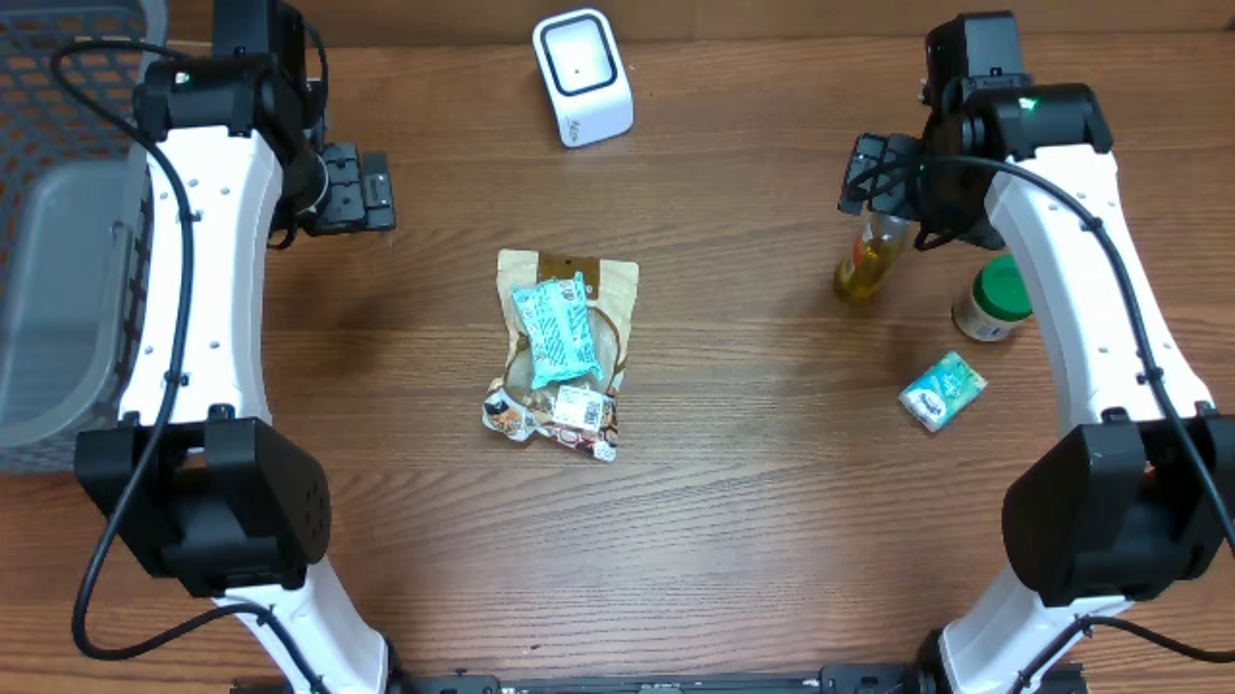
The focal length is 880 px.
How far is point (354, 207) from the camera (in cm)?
69.9
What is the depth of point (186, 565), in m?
0.489
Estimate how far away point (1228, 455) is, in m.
0.431
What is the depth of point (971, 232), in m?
0.719
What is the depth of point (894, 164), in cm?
72.3
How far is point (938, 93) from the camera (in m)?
0.633
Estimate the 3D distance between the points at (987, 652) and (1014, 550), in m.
0.140
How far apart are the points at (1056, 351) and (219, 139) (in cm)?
49.2
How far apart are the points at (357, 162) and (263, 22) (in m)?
0.140
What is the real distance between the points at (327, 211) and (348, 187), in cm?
2.5
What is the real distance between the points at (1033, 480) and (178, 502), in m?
0.474
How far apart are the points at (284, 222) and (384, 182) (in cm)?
8.7
